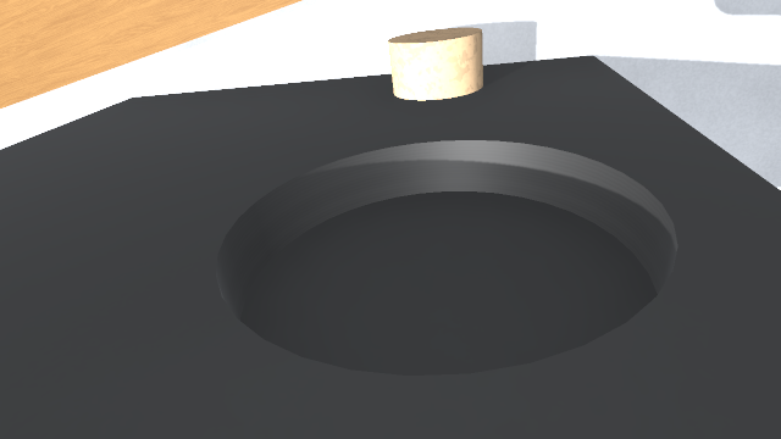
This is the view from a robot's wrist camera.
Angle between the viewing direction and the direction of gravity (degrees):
30
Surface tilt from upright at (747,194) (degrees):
0
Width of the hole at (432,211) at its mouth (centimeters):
5.4
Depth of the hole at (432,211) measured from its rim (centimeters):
1.0
